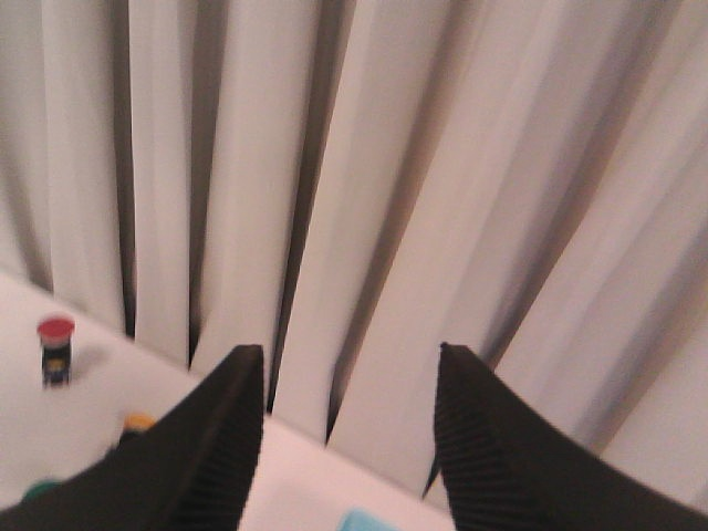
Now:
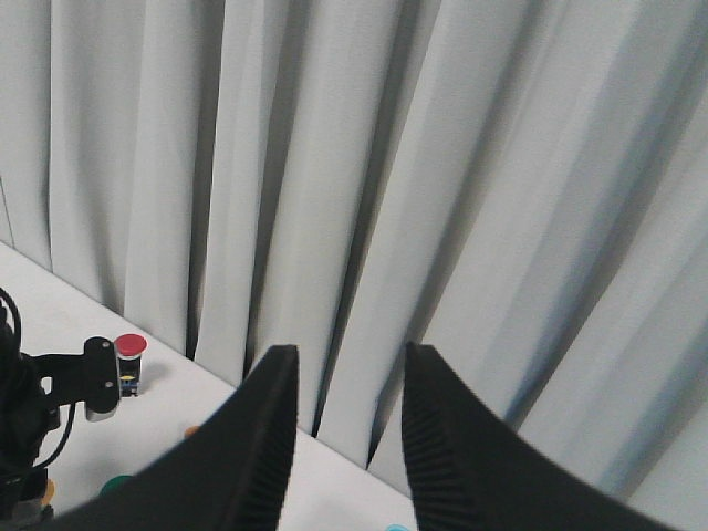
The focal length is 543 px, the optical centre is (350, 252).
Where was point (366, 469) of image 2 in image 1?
[327, 444]
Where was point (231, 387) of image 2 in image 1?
[178, 369]
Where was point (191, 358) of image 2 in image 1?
[132, 335]
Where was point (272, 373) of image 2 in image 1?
on the gripper
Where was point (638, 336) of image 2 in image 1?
[611, 286]
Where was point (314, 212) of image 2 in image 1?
[250, 165]
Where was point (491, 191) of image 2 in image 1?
[447, 131]
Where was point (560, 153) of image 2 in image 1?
[522, 79]
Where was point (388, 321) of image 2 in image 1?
[340, 284]
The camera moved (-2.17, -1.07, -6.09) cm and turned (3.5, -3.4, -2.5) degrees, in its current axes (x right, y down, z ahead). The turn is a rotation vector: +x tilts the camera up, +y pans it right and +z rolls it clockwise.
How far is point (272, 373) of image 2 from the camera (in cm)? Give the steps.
In image 1: it moves with the camera, so can't triangulate
Estimated depth ≈ 9.7 cm
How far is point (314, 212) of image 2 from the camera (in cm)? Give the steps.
In image 1: (250, 165)
Lens distortion: small
Corrected for the turn = (250, 165) rotated by (-3.5, 3.4, 2.5) degrees = (287, 196)
Parallax in x = 287 - 314 = -27 px
Pixels from centre = 287 - 350 = -63 px
Depth = (focal length * move right - pixels from centre * move ahead) / parallax = (543 * (-2.17) - (-63) * (-6.09)) / (-27) = (-1178.31 - 383.67) / (-27) = -1561.98 / (-27) = 57.9 cm
